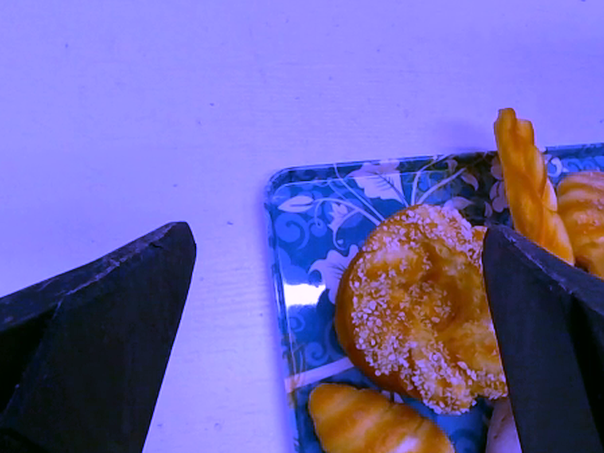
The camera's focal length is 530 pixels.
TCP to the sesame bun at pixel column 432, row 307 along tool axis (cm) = 6
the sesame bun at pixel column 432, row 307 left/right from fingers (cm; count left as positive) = -5
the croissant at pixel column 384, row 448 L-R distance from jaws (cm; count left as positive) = -2
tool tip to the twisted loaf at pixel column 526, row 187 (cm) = 24
